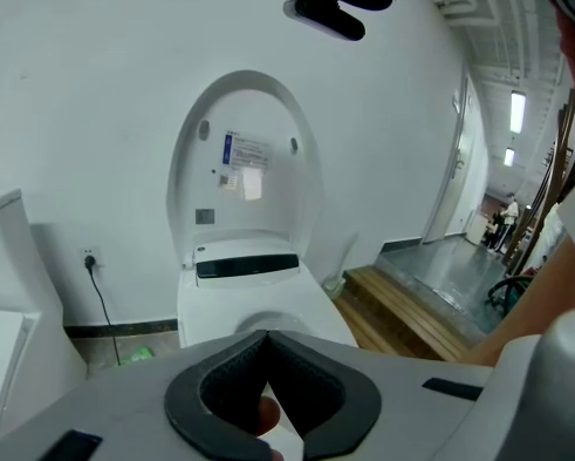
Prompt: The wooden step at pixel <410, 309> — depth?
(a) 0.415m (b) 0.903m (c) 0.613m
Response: b

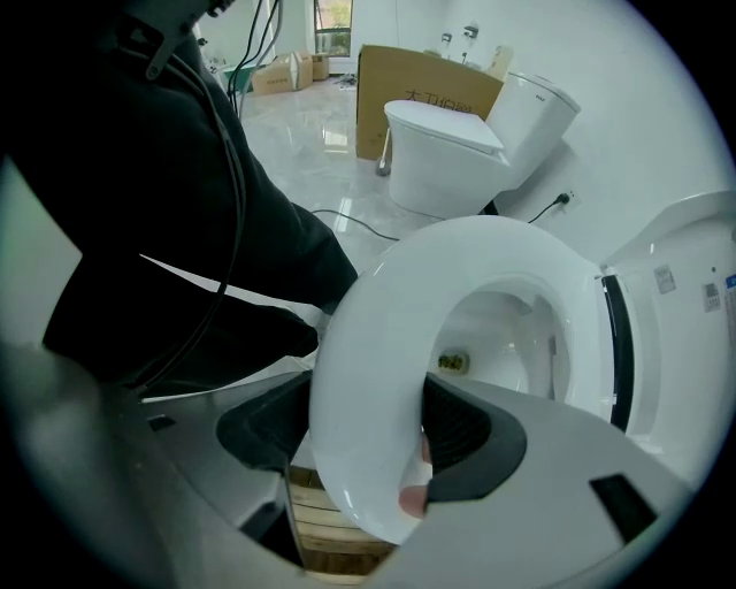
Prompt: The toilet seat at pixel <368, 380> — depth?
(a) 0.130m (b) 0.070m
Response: b

